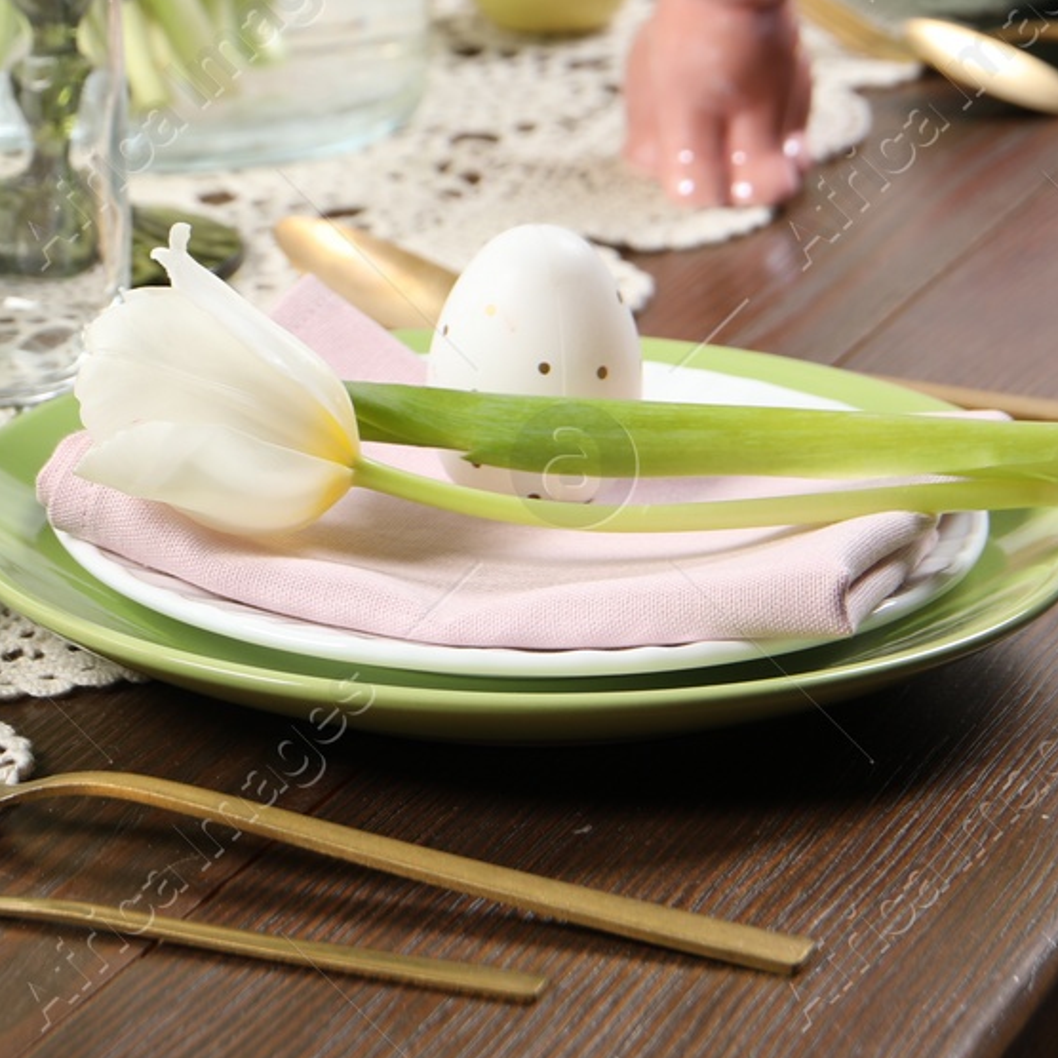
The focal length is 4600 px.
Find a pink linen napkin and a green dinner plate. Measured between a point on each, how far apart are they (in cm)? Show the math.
Pink linen napkin: pixel (512, 568), depth ~ 86.7 cm
Green dinner plate: pixel (499, 706), depth ~ 80.9 cm
Offset in the image plane ~ 2.0 cm
Depth offset = 86.7 - 80.9 = 5.8 cm
Total distance = sqrt(offset in the image plane**2 + depth offset**2) = sqrt(2.0**2 + 5.8**2) = 6.1 cm
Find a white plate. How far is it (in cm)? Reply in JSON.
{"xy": [543, 665], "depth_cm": 82.2}
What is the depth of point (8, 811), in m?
0.823
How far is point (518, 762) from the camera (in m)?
0.834
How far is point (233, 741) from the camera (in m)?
0.843
